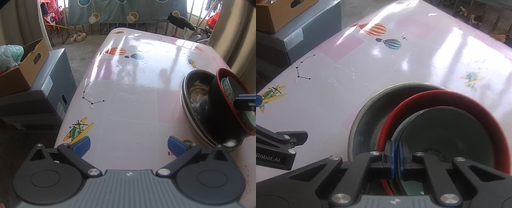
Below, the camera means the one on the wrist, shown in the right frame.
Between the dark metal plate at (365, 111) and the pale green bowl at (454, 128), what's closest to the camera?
the pale green bowl
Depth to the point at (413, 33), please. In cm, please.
48 cm
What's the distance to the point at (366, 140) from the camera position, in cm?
27 cm
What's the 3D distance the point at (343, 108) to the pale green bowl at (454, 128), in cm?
20 cm
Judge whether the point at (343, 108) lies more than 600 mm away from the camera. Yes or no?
no
